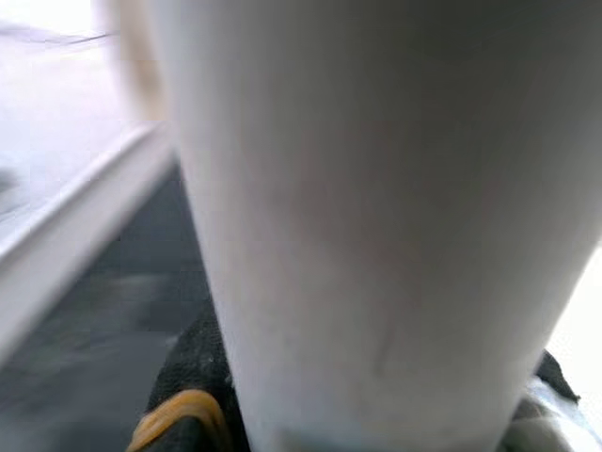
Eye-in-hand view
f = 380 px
> I need the actual distance from pixel (x=393, y=49) to pixel (x=233, y=109), not the on-screen one. [cm] A rough figure will do. Reply in plain English.
~2 cm
> Between pixel (x=257, y=34) and the leg @ (x=376, y=207), how far is it in cm? A rough figure will do. Reply in plain English.
Around 2 cm, point to point.
> At what distance from the camera does pixel (x=233, y=109) appear in cm? A rough figure will do. Reply in plain English.
4 cm or so.
